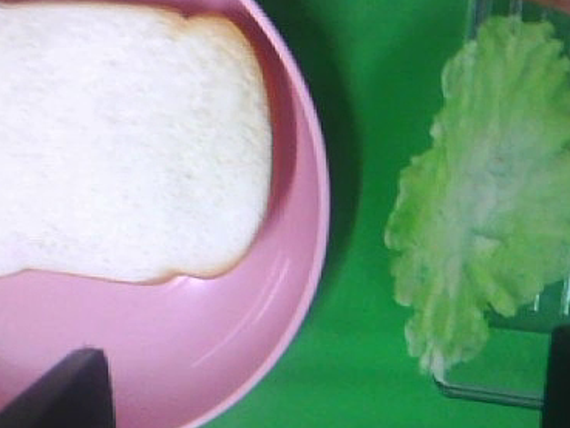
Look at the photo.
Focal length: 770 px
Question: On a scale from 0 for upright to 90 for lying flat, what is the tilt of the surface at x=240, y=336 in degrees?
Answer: approximately 50 deg

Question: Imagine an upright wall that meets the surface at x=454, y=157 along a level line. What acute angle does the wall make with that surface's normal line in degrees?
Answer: approximately 71 deg

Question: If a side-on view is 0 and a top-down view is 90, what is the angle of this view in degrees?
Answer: approximately 74 deg

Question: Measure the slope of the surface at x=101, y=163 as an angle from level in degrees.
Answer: approximately 1 deg

